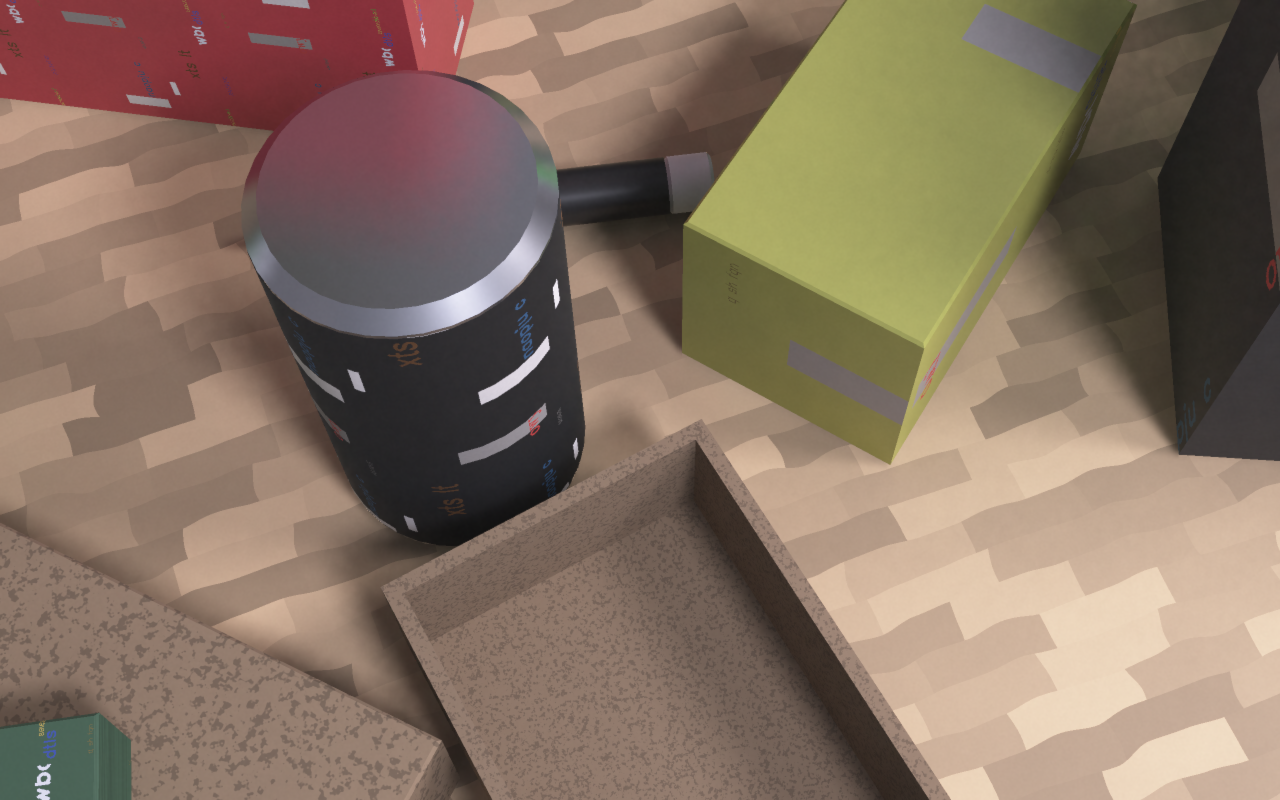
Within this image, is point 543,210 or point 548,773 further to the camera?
point 548,773

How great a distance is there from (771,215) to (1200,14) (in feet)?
0.639

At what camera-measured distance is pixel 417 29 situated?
0.443 metres

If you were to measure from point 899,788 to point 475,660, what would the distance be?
0.111 m

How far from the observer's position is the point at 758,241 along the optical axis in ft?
1.277

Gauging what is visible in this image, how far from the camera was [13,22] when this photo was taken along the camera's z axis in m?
0.460

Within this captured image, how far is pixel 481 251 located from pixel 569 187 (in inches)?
5.41

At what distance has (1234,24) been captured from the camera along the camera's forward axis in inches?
16.11

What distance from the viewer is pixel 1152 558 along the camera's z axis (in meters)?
0.423

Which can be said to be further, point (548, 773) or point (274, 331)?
point (274, 331)

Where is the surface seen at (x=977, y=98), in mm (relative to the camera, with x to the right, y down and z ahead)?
(85, -76, 407)

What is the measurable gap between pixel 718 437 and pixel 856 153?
88 mm

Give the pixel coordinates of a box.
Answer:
(890, 201)

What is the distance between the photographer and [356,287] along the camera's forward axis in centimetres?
32.2

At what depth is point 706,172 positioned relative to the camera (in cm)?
46.0

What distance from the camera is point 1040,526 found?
1.402 feet

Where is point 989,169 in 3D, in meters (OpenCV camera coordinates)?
(0.086, -0.057, 0.397)

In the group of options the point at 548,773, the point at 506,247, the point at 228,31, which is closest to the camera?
the point at 506,247
